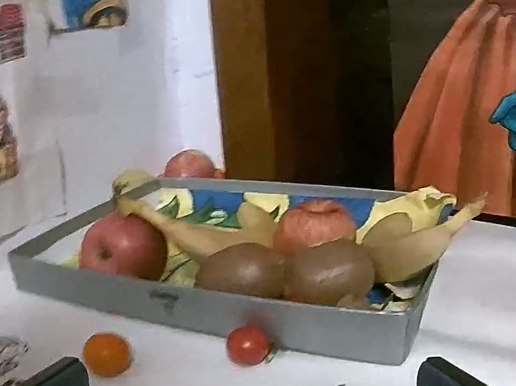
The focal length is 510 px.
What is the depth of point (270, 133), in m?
0.657
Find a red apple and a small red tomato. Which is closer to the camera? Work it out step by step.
Red apple: pixel (119, 245), depth ~ 37.2 cm
Small red tomato: pixel (248, 342), depth ~ 31.0 cm
Compare the depths: 31.0 < 37.2
Answer: small red tomato
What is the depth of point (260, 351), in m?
0.310
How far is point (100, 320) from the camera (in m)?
0.383
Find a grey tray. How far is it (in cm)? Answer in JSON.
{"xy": [373, 336], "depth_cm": 29.2}
